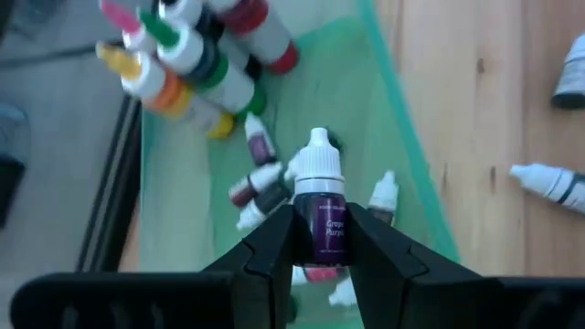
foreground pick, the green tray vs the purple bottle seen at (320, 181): purple bottle
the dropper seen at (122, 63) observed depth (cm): 19
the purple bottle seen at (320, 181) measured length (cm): 4
